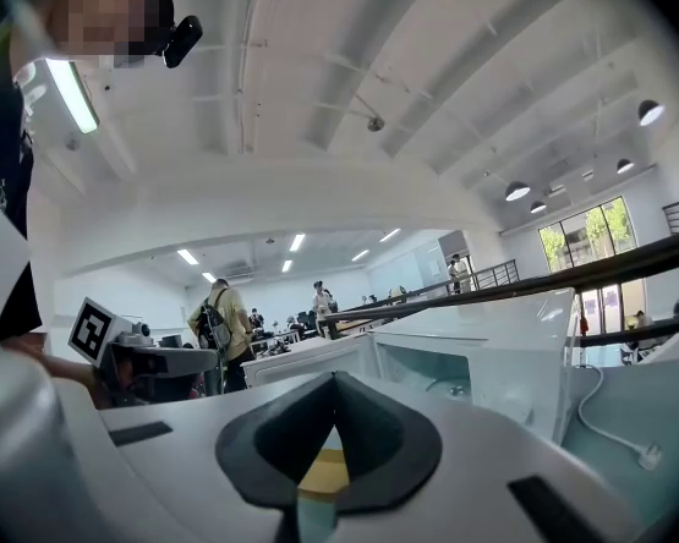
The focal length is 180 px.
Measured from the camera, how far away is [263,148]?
237.3 centimetres

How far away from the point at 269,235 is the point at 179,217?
116.8 cm

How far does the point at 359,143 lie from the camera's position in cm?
297.6

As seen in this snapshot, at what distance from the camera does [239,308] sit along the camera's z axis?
1551 mm

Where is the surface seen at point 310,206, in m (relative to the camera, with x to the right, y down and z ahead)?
(-0.401, -0.907, 2.466)

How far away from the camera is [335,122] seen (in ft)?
7.589

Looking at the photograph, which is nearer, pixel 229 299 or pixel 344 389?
pixel 344 389

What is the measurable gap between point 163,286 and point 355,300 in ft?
18.379

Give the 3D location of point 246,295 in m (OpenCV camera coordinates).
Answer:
(-2.744, 0.686, 5.053)

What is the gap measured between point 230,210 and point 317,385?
248.3 cm

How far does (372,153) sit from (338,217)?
1792 millimetres

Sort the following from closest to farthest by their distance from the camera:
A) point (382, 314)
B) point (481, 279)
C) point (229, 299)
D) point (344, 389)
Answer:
point (344, 389) < point (382, 314) < point (229, 299) < point (481, 279)

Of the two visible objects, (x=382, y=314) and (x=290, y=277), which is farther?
(x=290, y=277)

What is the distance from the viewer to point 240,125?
5.789 feet

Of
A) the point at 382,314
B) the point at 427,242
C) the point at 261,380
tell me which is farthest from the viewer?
the point at 427,242

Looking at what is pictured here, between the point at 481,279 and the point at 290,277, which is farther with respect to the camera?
the point at 290,277

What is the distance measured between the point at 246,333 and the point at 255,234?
47.73 inches

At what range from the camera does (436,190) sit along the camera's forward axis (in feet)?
12.411

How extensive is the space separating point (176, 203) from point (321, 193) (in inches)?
76.52

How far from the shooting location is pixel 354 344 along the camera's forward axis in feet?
1.583

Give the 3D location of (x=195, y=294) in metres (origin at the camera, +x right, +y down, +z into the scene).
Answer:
(-4.565, 0.668, 4.904)

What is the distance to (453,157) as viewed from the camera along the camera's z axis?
3418 mm

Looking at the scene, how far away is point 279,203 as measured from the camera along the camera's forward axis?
229.7cm
